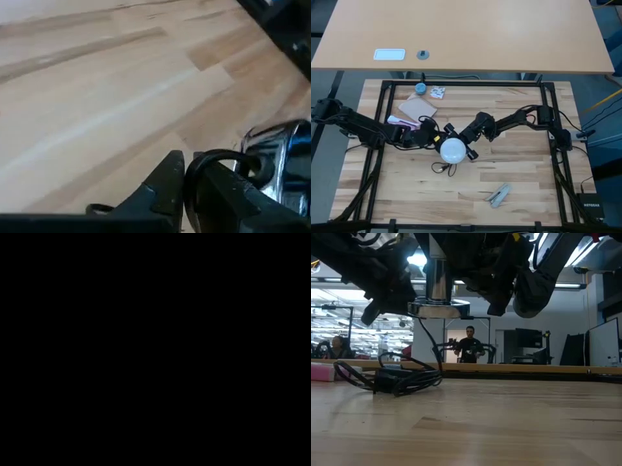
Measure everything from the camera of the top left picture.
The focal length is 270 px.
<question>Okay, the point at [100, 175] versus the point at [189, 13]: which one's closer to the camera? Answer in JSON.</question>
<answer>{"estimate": "point at [100, 175]"}</answer>
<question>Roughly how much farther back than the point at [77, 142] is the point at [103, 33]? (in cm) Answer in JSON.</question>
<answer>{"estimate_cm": 8.9}</answer>
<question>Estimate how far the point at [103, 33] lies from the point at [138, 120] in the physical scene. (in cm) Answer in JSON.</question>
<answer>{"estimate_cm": 12.1}</answer>
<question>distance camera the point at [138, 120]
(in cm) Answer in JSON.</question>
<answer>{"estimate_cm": 27.6}</answer>
